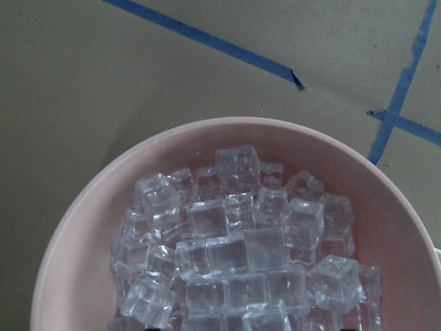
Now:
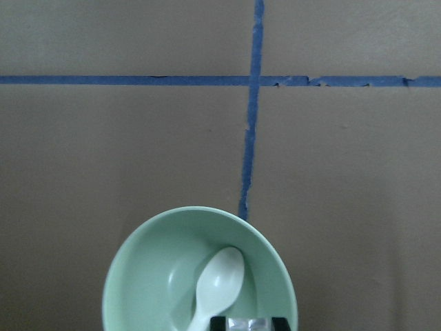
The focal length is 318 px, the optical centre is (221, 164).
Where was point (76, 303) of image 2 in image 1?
out of view
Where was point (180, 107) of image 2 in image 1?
out of view
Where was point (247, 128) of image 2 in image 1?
out of view
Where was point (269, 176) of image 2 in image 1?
out of view
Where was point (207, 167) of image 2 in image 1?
out of view
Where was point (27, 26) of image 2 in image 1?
out of view
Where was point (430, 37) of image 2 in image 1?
out of view
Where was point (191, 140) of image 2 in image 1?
out of view
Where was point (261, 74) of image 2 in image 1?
out of view
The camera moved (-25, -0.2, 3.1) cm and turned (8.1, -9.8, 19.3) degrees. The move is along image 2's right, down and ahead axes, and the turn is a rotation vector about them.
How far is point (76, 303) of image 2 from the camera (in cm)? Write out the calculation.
Same point in image 1: out of view, so can't triangulate
Depth by eye ≈ 29.3 cm
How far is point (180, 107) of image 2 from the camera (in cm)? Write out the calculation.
Same point in image 1: out of view, so can't triangulate
Depth by eye ≈ 30.8 cm
